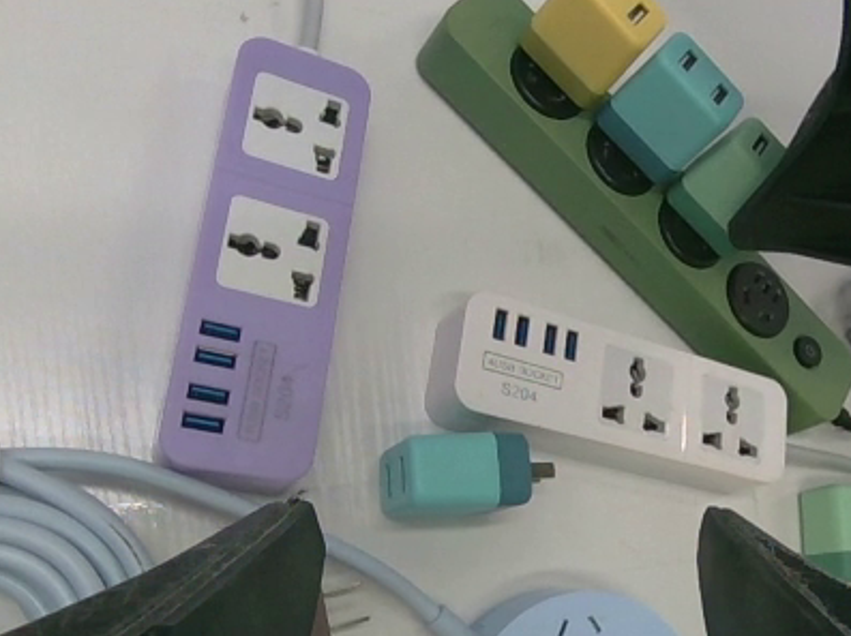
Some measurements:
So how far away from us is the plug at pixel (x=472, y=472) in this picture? 0.291 m
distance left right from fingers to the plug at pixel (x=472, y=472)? 0.017 m to the left
